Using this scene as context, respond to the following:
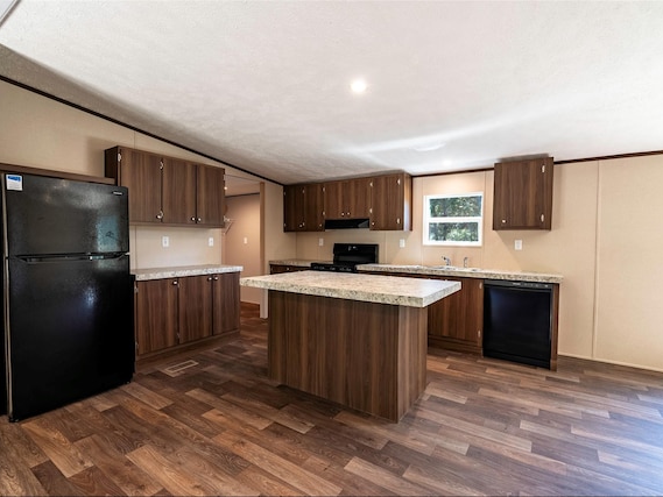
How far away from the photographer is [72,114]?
3.22 meters

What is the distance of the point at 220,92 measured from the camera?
2661 mm

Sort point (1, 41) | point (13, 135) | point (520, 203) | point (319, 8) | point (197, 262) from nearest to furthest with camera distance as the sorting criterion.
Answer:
1. point (319, 8)
2. point (1, 41)
3. point (13, 135)
4. point (520, 203)
5. point (197, 262)

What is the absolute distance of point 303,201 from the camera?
5219mm

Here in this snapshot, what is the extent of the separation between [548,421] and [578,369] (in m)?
1.33

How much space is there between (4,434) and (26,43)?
2562 millimetres

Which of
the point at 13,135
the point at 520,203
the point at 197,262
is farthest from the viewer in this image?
the point at 197,262

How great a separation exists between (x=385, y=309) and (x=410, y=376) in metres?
0.59

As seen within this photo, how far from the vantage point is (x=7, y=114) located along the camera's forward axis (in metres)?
2.84

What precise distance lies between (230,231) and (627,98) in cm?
600

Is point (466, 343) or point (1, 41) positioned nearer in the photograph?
point (1, 41)

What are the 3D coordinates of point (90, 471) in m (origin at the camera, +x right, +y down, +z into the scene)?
(-1.27, 1.18, 1.78)

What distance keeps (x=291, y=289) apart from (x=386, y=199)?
8.04 feet

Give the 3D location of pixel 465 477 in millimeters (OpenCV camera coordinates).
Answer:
(699, 1196, 1740)

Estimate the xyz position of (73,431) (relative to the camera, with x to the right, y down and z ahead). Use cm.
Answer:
(-164, 116, 215)

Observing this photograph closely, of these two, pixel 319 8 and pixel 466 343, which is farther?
pixel 466 343

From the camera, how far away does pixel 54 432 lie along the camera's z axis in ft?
7.02

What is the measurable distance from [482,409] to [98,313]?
118 inches

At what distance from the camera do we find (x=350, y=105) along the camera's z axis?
8.81 feet

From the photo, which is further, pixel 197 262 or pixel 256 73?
pixel 197 262

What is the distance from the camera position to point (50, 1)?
1.89 meters

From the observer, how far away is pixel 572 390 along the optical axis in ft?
9.01

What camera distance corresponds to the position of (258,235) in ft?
20.2
